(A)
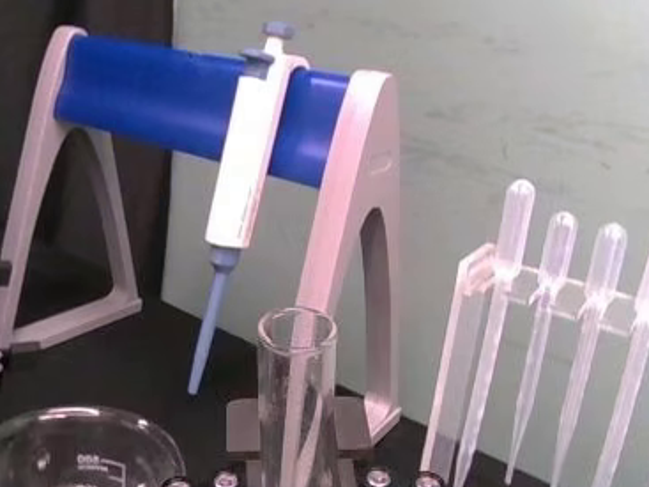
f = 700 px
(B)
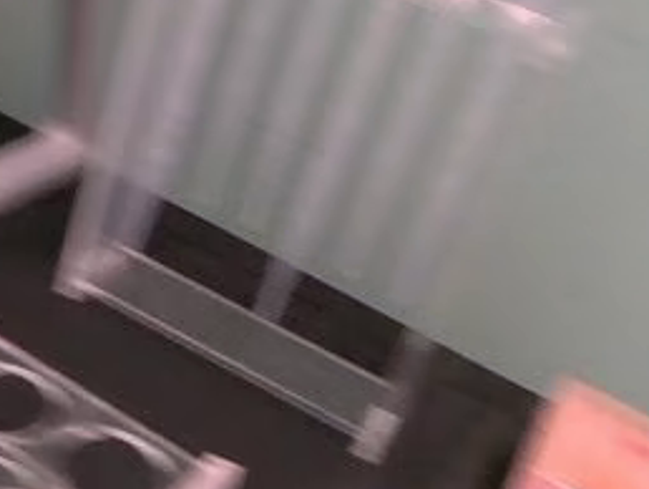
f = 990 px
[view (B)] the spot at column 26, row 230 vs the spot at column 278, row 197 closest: The spot at column 26, row 230
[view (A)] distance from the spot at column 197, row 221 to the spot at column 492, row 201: 479 millimeters
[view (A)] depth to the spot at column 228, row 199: 414 millimeters
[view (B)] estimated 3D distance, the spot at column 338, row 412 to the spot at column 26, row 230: 178 millimeters
